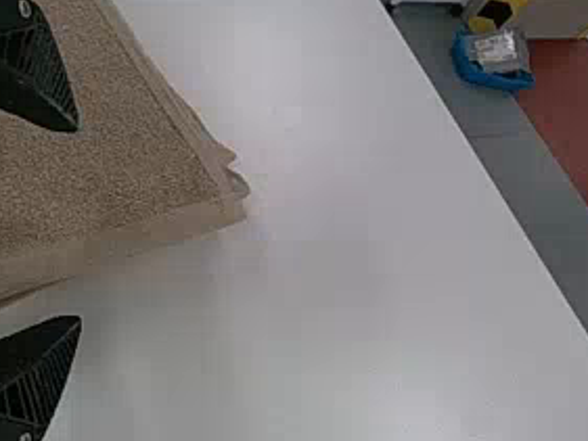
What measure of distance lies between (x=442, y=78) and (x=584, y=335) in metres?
1.730

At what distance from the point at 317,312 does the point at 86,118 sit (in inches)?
6.26

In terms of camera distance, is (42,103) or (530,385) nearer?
(42,103)

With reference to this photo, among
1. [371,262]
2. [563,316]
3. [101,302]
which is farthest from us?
[563,316]

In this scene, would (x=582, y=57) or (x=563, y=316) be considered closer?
(x=563, y=316)

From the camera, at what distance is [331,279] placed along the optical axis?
0.260m

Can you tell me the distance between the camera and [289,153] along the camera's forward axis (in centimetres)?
29.1

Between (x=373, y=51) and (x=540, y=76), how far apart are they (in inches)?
84.68

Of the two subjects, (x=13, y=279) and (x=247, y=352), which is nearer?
(x=13, y=279)

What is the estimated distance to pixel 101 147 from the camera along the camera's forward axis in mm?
221

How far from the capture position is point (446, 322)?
0.909ft

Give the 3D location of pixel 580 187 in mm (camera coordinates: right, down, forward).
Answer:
(1114, -131, 1885)

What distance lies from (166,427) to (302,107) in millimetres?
216

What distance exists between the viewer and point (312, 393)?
0.742 feet

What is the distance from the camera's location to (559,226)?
67.66 inches

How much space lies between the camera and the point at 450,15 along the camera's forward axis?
210.9 cm

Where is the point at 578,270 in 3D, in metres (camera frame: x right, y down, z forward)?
(0.968, 0.172, 1.648)

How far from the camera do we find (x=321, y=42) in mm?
354

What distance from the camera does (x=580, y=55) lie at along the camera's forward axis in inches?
96.03

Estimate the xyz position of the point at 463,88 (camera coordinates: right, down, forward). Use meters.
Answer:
(0.672, -0.529, 1.890)

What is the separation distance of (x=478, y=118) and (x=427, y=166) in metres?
1.664

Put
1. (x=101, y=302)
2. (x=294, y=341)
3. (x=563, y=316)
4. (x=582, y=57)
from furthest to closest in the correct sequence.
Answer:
1. (x=582, y=57)
2. (x=563, y=316)
3. (x=294, y=341)
4. (x=101, y=302)

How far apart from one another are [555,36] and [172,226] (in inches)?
106.18
